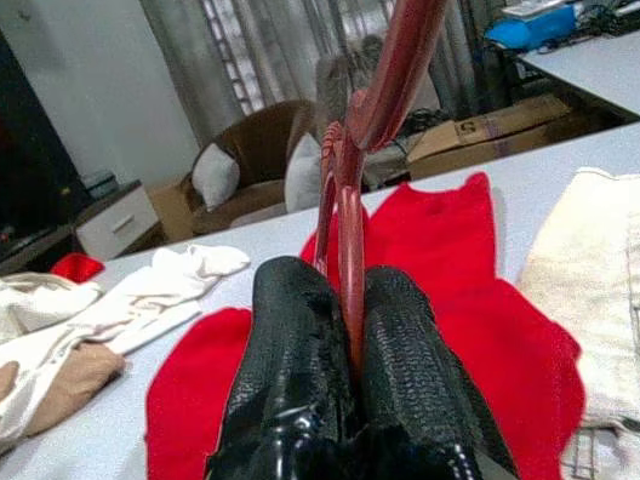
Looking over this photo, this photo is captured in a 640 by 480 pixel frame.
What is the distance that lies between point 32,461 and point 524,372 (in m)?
0.401

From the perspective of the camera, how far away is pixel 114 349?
0.514 m

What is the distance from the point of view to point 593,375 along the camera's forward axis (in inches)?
9.87

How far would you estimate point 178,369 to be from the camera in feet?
1.122

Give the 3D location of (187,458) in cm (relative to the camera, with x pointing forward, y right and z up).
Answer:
(28.1, -7.6, -12.5)

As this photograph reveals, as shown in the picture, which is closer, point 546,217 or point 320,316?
point 320,316

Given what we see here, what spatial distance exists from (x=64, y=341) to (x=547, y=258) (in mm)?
462

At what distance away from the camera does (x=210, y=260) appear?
649 millimetres

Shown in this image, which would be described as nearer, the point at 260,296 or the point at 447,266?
the point at 260,296

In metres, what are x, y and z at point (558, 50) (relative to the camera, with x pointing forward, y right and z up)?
(1.197, 0.559, 0.447)

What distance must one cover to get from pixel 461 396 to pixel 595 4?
4.982 feet

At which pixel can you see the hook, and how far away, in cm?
[403, 38], 6.0 cm

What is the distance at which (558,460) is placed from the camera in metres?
0.170

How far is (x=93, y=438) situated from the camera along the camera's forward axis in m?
0.404

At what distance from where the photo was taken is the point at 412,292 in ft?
0.269

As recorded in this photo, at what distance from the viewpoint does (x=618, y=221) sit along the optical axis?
40.6cm

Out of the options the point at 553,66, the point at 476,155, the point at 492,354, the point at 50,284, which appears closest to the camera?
the point at 492,354

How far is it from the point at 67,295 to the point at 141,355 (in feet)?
0.859
